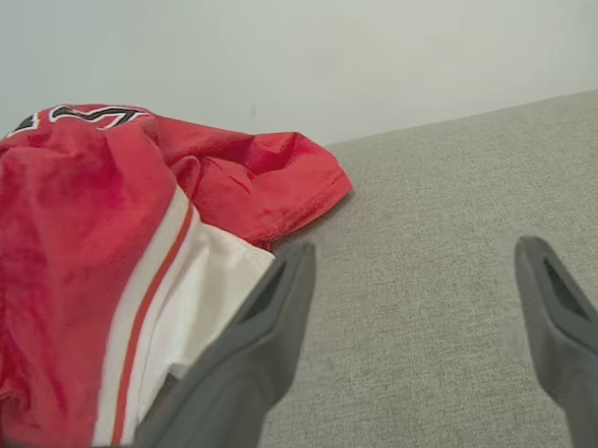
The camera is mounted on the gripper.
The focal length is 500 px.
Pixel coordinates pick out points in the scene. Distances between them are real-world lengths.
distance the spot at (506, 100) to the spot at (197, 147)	43.1 cm
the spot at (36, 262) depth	23.0 cm
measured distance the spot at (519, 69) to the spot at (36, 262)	55.3 cm
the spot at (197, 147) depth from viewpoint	33.7 cm
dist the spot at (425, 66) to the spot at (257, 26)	20.1 cm
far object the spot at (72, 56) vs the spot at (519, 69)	the spot at (72, 56)
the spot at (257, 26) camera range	61.5 cm
